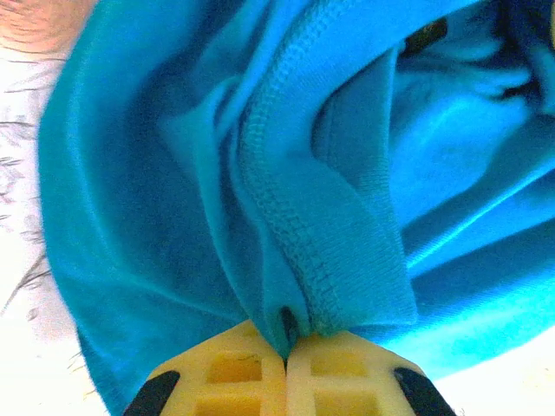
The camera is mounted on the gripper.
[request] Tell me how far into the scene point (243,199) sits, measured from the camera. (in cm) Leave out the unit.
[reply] 8.9
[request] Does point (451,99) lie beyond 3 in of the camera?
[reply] Yes
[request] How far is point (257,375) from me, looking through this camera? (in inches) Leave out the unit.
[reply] 2.7
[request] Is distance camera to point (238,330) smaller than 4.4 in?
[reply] Yes
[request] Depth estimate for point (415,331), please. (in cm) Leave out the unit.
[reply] 11.7
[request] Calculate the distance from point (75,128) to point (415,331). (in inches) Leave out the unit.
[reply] 5.0
